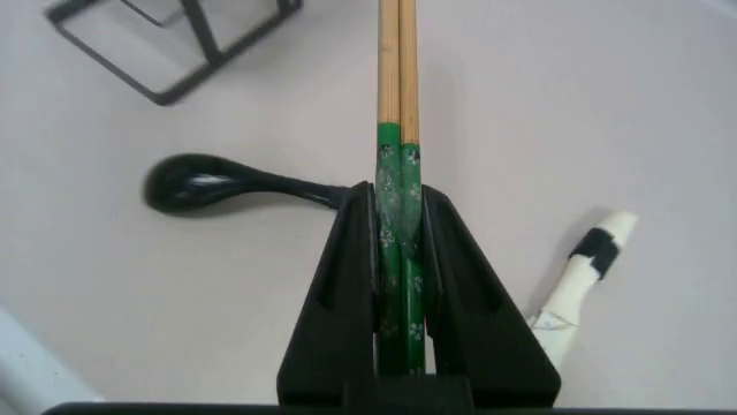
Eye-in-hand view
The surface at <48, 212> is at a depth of 23.5 cm.
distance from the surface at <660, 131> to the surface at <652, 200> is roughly 7.2 cm
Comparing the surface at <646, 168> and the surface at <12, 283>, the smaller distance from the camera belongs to the surface at <12, 283>.
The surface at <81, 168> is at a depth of 25.3 cm.
